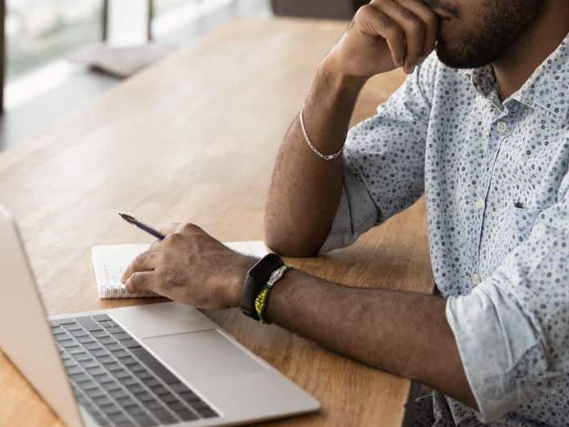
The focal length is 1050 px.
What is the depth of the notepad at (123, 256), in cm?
132.9
